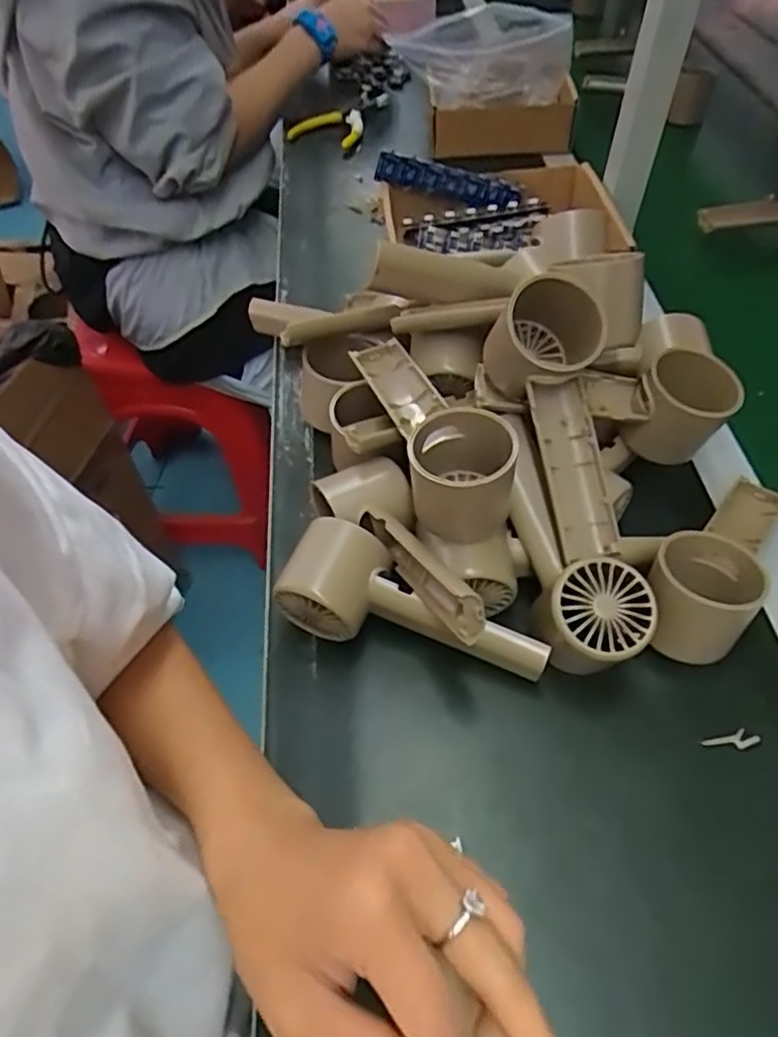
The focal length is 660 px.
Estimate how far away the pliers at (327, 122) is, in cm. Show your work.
Edge pixels: (286, 138), (364, 129)
True size across the line of sight: about 9.8 cm
Size in pixels = sqrt((364 - 286)^2 + (138 - 129)^2) = 79 px
Distance = focal length * true size / size in pixels = 660 * 9.8 / 79 = 81.9 cm
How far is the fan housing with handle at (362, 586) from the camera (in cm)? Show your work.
Edge pixels: (304, 533), (536, 681)
True size across the line of sight: about 15.8 cm
Size in pixels = sqrt((536 - 304)^2 + (681 - 533)^2) = 275 px
Distance = focal length * true size / size in pixels = 660 * 15.8 / 275 = 37.9 cm
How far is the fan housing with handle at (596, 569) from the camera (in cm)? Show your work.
Edge pixels: (529, 380), (624, 662)
True size across the line of sight: about 17.0 cm
Size in pixels = sqrt((624 - 529)^2 + (662 - 380)^2) = 298 px
Distance = focal length * true size / size in pixels = 660 * 17.0 / 298 = 37.7 cm
